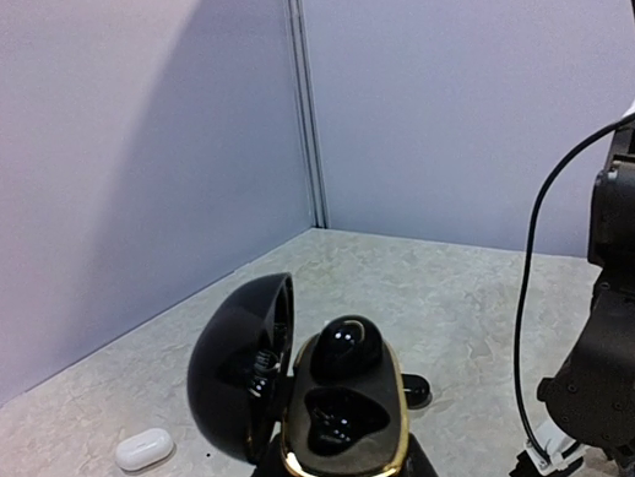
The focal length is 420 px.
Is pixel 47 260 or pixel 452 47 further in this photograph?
pixel 452 47

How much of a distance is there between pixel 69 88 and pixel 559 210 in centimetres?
88.7

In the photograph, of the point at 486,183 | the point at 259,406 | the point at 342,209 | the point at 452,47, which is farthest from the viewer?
the point at 342,209

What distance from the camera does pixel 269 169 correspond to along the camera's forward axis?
0.918m

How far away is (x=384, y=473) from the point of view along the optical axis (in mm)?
61

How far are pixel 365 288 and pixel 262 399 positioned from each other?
626 millimetres

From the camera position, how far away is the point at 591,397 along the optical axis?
0.544 ft

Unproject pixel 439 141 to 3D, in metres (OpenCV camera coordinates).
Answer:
(0.251, -0.201, 0.825)

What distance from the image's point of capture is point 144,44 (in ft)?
2.053

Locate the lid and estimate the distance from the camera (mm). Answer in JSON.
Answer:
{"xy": [242, 372], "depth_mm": 76}

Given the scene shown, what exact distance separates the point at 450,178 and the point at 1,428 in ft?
2.981

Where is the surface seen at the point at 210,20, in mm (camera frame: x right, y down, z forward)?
(-215, -426, 728)

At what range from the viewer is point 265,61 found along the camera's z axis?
86.5cm

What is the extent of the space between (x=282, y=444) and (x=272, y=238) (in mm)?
887

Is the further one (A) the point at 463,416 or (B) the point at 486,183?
(B) the point at 486,183

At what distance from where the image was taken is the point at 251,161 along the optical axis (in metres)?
0.874

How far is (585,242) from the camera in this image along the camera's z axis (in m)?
0.702

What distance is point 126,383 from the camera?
51.0cm

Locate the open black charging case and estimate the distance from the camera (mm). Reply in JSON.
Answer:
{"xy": [343, 419], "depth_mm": 72}
